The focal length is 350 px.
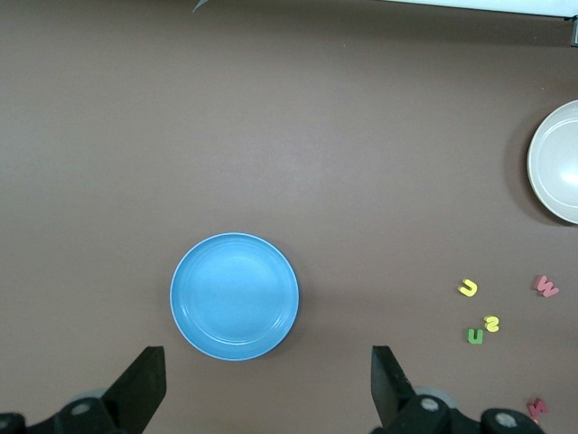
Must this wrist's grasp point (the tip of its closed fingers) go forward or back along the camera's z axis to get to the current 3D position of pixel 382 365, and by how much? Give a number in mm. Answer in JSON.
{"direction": "back", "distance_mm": 33}

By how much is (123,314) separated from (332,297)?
33.8 cm

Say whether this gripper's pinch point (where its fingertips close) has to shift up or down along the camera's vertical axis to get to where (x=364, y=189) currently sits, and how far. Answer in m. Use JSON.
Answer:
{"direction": "up", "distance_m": 0.113}

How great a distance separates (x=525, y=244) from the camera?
1.845 feet

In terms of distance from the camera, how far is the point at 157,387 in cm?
14.2

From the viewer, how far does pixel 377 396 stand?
0.141 m

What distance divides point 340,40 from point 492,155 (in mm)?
306

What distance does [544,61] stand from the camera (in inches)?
21.95

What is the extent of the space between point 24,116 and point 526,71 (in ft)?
2.650

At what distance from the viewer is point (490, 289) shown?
563 mm

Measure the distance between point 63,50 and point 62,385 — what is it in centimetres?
53.8

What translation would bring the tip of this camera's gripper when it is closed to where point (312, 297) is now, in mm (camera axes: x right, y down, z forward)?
(44, 61, 398)

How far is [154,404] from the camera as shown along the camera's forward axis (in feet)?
0.458

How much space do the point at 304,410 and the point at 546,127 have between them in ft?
1.942

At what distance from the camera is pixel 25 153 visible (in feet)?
1.821

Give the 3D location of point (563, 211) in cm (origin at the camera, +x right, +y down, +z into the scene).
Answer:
(42.9, -1.6, 54.9)

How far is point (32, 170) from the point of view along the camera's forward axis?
0.555 metres

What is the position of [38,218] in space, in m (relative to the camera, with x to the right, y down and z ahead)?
(-0.407, -0.005, 0.557)

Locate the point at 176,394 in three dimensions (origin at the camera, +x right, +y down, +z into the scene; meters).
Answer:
(-0.187, 0.281, 0.563)

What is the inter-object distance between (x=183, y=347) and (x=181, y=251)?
15.5cm

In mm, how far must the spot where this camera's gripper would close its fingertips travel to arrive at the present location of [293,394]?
456

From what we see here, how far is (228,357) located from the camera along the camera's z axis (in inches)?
21.32
